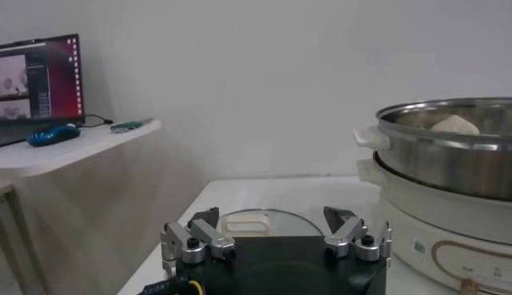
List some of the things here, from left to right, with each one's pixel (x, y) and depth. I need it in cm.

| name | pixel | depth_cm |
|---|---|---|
| laptop | [41, 86] | 75.5 |
| blue computer mouse | [59, 133] | 51.6 |
| green utility knife | [126, 127] | 58.6 |
| stainless steel steamer pot | [402, 140] | 34.6 |
| white electric cooker | [451, 239] | 32.0 |

